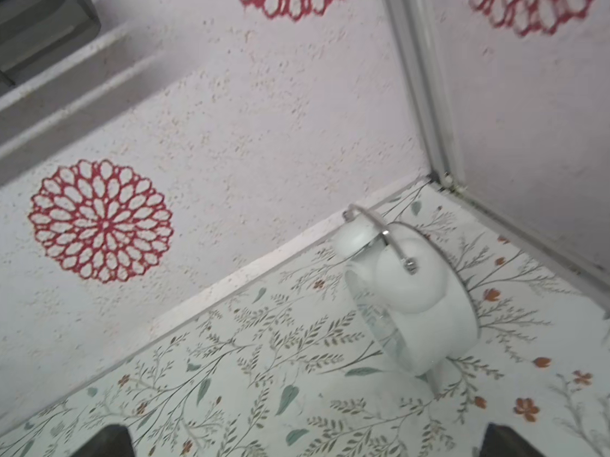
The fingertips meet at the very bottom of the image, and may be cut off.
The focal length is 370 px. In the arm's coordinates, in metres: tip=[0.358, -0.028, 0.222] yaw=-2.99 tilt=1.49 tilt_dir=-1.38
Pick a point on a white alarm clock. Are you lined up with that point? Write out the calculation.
White alarm clock: pixel (412, 305)
Spot straight below the gripper: below the image
Offset right in the image ~ 0.033 m
Offset up in the image ~ 0.131 m
Image right, in the arm's axes = (cos(yaw), sin(yaw)) = (cos(-2.99), sin(-2.99)) = (-0.989, -0.151)
Image up, in the arm's axes = (-sin(yaw), cos(yaw)) = (0.151, -0.989)
Move = offset right * image right + offset up * image up = 0.033 * (-0.989, -0.151) + 0.131 * (0.151, -0.989) = (-0.013, -0.135) m
New position = tip + move = (0.358, -0.028) + (-0.013, -0.135) = (0.345, -0.163) m
Length of the move = sqrt((-0.013)**2 + (-0.135)**2) = 0.136 m
Lined up (within 0.02 m)? 0.136 >= 0.02, so no
